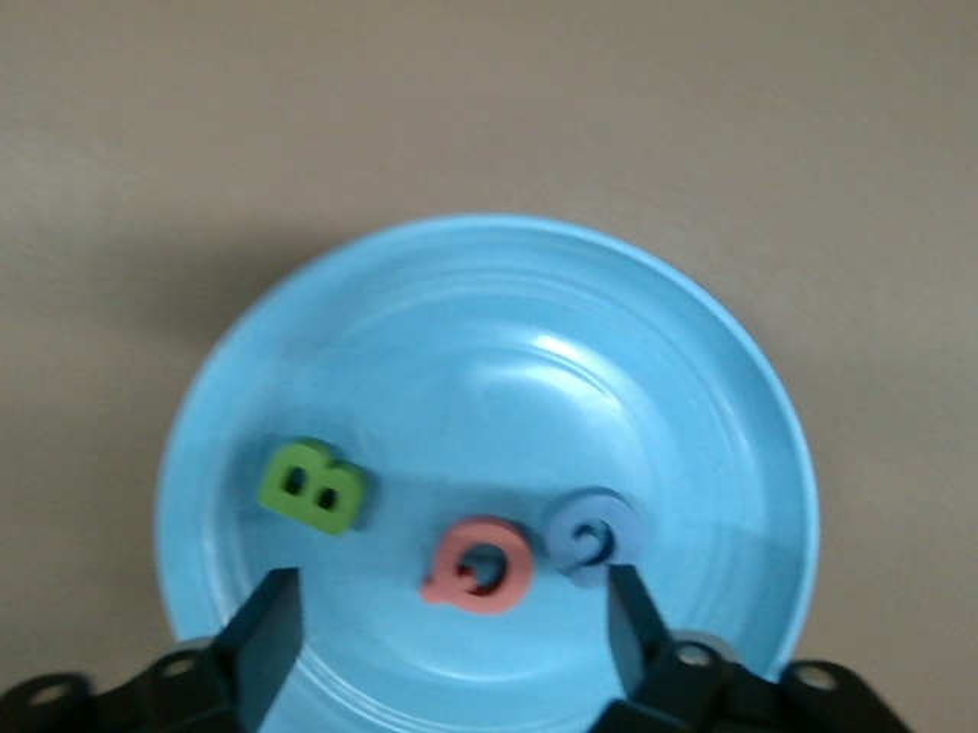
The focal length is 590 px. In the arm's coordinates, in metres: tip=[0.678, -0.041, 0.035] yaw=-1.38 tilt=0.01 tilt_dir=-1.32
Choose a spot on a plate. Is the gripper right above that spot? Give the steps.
Plate: at (505, 336)
Going straight down, the gripper lands at: (457, 543)
Offset right in the picture: about 0.016 m
Offset up in the picture: about 0.066 m
Picture right, in the arm's axes = (cos(yaw), sin(yaw)) = (cos(-1.38), sin(-1.38)) = (0.190, -0.982)
Picture up, in the arm's axes = (-sin(yaw), cos(yaw)) = (0.982, 0.190)
Move = offset right * picture right + offset up * picture up = 0.016 * (0.190, -0.982) + 0.066 * (0.982, 0.190) = (0.068, -0.003) m
New position = tip + move = (0.678, -0.041) + (0.068, -0.003) = (0.746, -0.044) m
Distance to move = sqrt(0.068^2 + (-0.003)^2) = 0.068 m
Lined up (within 0.02 m)? 0.068 >= 0.02, so no
